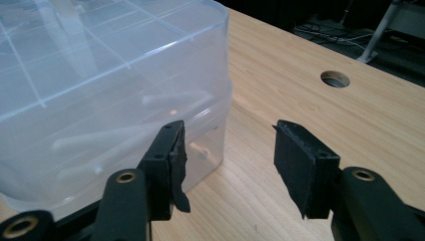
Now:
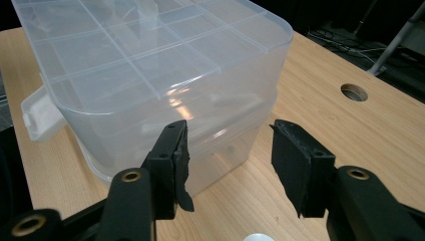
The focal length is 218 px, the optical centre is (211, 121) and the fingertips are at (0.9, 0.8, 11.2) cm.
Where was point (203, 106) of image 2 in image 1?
[136, 111]
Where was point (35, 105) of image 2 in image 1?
out of view
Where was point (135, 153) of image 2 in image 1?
[59, 172]
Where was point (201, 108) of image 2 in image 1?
[134, 114]
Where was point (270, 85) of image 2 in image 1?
[221, 79]
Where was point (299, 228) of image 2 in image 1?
[280, 235]
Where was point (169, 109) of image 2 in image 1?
[88, 119]
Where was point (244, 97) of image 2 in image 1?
[189, 96]
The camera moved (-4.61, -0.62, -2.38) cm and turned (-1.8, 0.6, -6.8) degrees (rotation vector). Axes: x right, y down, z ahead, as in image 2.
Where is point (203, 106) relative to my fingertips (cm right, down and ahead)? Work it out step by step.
Same point in image 1: (136, 111)
Lens distortion: small
Without the rotation = (136, 111) rotated by (1.8, -0.6, 6.8) degrees = (135, 95)
Shift in x = 135 - 203 = -68 px
Pixels from centre = 135 - 211 = -76 px
Depth = (focal length × move right - pixels from centre × move ahead) / shift = (218 × (-4.61) - (-76) × (-2.38)) / (-68) = (-1004.98 - 180.88) / (-68) = -1185.86 / (-68) = 17.4 cm
Right of the camera = (x - centre x) × depth / focal length = (203 - 211) × 17.4 / 218 = -0.6 cm
Down from the camera = (y - centre y) × depth / focal length = (106 - 121) × 17.4 / 218 = -1.2 cm
Offset = (right, down, depth) - fingertips = (-0.6, -1.2, 17.4) - (0.9, 0.8, 11.2) = (-1.5, -2.0, 6.2) cm
Between the fingers? no
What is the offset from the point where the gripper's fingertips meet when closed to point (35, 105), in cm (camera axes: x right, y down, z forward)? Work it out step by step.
Same point in image 1: out of view, so can't triangulate
Estimated depth ≈ 25.2 cm
Right of the camera ≈ -20.6 cm
Down from the camera ≈ -1.8 cm
Offset = (right, down, depth) - fingertips = (-20.6, -1.8, 25.2) - (0.9, 0.8, 11.2) = (-21.5, -2.6, 14.0) cm
Between the fingers? no
